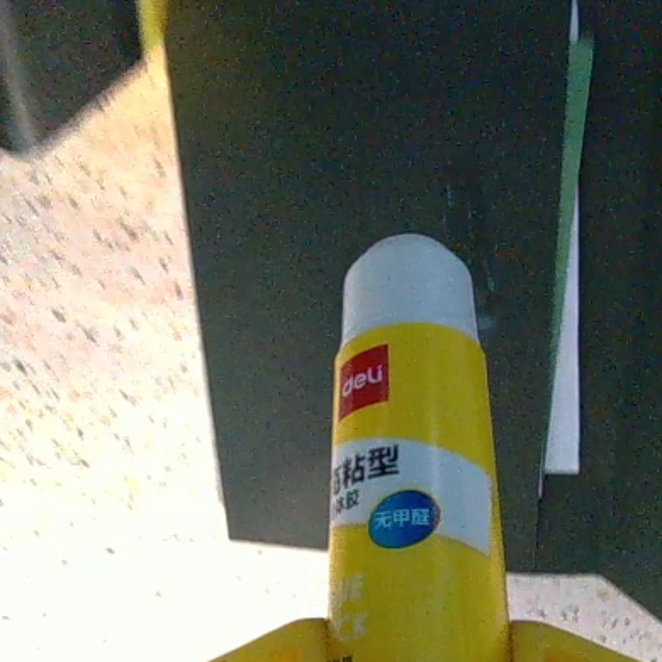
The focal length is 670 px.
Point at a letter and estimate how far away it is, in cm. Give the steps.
Location: (562, 347)
Edges: (559, 473), (586, 38)
Apparent span = √((586 − 559)² + (473 − 38)²) = 436 px
Physical span ≈ 11.6 cm
Distance from the camera = focal length × physical span / apparent span = 670 × 11.6 / 436 = 17.8 cm
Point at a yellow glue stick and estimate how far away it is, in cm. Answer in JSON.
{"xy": [409, 465], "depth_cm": 8.9}
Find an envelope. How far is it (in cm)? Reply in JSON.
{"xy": [294, 253], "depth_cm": 18.9}
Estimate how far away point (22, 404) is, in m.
0.230
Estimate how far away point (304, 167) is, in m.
0.179
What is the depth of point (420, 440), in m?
0.091
